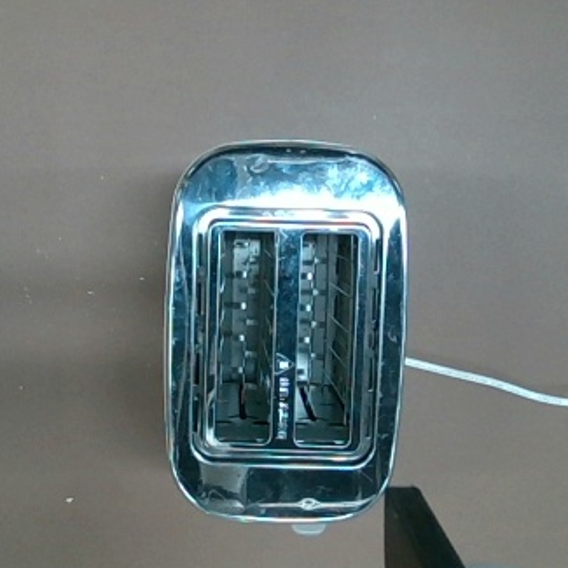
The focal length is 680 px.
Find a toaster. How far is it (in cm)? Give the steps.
Location: (287, 339)
Edges: (279, 521), (291, 143)
Size in pixels = sqrt((291 - 279)^2 + (521 - 143)^2) = 378 px
True size ≈ 24.5 cm
Distance from the camera = focal length * true size / size in pixels = 680 * 24.5 / 378 = 44.1 cm
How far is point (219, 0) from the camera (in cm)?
59.2
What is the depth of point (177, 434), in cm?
43.8
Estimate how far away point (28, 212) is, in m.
0.606
